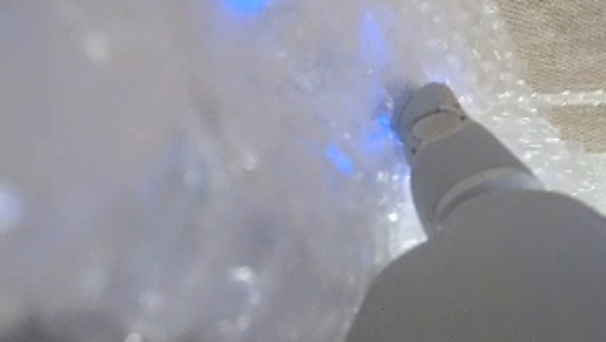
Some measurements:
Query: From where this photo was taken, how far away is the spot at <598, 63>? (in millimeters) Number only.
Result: 489
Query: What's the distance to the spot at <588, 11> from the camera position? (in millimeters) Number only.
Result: 478
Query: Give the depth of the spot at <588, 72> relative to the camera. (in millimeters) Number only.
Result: 492
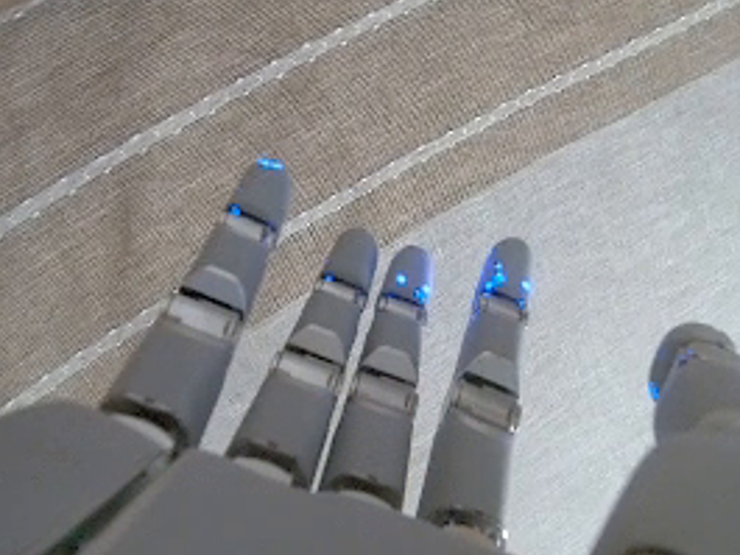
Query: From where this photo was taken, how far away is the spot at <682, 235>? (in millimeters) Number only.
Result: 667
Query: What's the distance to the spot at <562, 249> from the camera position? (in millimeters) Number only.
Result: 627
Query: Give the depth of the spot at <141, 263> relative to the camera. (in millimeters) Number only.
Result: 519
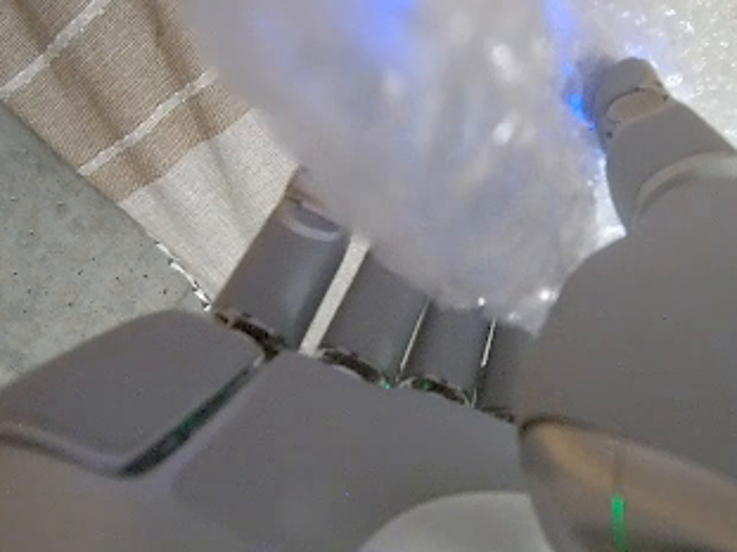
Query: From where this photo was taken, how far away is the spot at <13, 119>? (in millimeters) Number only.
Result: 756
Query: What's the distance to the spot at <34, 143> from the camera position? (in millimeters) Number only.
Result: 770
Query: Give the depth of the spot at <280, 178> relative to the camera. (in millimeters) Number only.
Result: 717
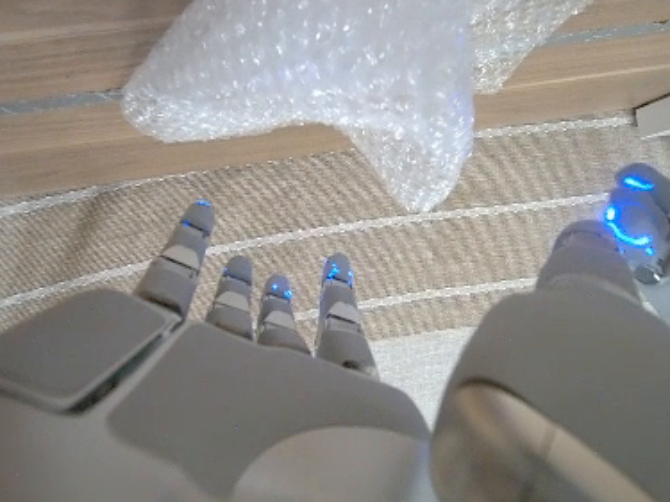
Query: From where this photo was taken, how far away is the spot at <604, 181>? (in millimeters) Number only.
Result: 633
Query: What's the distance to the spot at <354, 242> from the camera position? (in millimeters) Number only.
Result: 585
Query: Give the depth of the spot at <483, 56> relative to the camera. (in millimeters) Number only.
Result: 306
